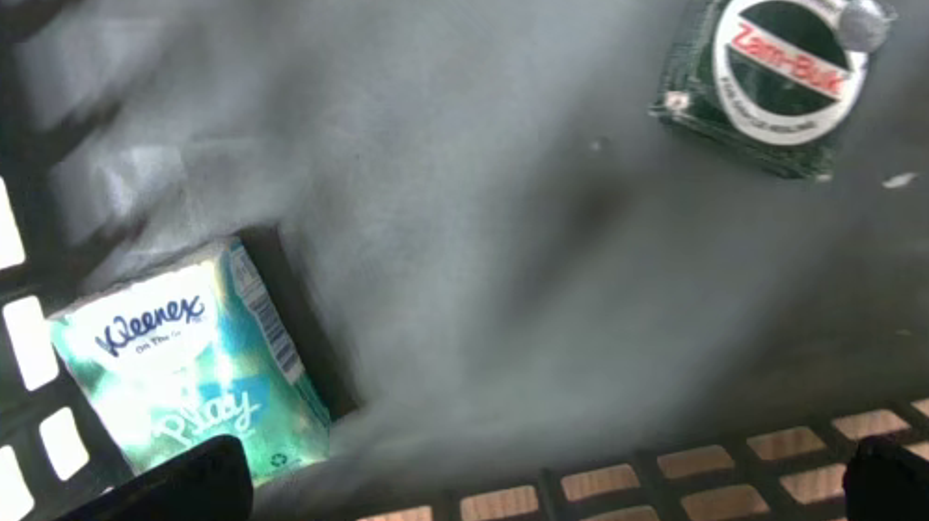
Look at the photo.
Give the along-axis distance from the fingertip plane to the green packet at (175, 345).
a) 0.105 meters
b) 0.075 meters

b

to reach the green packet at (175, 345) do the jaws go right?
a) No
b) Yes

a

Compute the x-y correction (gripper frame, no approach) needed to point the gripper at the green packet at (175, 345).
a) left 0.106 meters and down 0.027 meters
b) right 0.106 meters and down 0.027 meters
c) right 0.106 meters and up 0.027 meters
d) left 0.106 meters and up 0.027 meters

a

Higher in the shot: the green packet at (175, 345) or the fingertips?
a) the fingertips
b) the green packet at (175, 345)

b

